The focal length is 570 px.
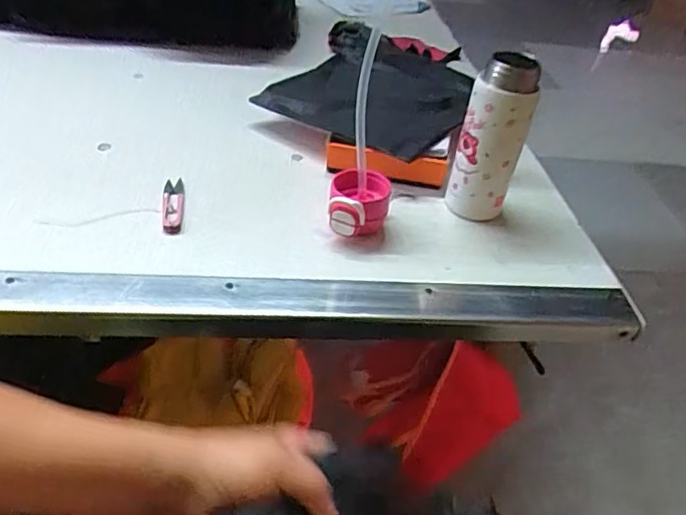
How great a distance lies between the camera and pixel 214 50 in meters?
0.961

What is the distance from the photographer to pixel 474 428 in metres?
0.787

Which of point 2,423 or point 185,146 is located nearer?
point 2,423

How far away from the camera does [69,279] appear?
0.537m

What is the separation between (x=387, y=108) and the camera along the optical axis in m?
0.787

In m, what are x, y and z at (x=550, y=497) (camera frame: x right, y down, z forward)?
(0.487, 0.564, 1.331)

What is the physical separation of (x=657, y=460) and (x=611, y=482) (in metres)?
0.161

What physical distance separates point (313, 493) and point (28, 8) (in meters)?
0.939

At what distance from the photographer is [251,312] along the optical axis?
0.535 m

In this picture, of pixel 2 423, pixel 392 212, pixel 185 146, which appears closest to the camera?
pixel 2 423

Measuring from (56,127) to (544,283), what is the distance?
31.43 inches

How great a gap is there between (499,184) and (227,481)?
1.473 ft

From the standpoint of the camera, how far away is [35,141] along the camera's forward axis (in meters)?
0.945

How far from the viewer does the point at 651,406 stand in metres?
1.573

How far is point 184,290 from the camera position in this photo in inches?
21.48

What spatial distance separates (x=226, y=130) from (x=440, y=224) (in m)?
0.344

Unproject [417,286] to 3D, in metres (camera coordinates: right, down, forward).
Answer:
(0.076, 0.030, 0.579)

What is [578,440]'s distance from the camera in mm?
1440

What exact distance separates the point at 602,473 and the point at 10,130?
1.477 meters

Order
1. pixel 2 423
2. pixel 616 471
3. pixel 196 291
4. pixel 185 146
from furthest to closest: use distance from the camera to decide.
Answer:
pixel 616 471, pixel 185 146, pixel 196 291, pixel 2 423

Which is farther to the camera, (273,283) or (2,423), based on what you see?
(273,283)

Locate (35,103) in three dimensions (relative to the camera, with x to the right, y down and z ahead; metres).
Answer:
(-0.512, -0.256, 0.944)
